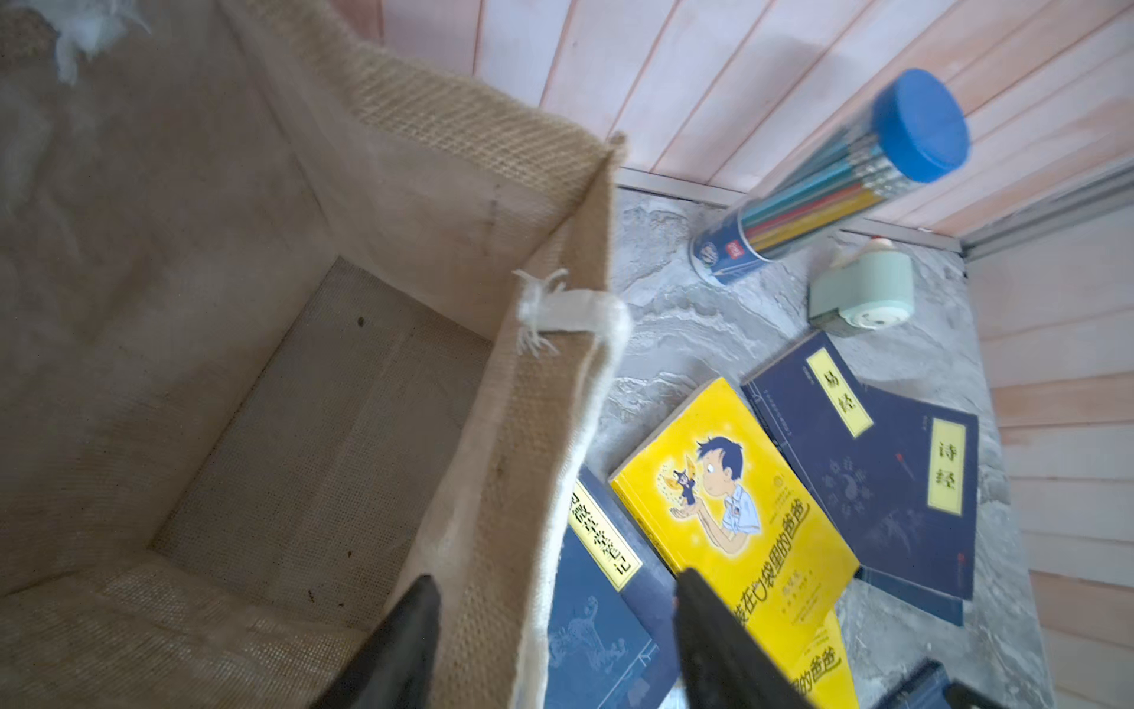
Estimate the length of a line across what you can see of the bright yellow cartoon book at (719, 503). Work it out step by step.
Physical size ≈ 21.9 cm
Edge pixels: (662, 424), (815, 635)
Size in pixels = √((815 − 662)² + (635 − 424)²) = 261 px
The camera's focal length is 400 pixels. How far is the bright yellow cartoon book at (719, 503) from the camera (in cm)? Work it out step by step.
Distance from the camera = focal length × physical size / size in pixels = 400 × 21.9 / 261 = 33.6 cm
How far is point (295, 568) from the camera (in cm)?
25.8
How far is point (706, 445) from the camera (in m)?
0.365
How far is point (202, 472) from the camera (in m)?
0.255
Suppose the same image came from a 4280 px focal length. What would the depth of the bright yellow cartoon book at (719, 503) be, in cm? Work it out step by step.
Distance from the camera = focal length × physical size / size in pixels = 4280 × 21.9 / 261 = 359.1 cm
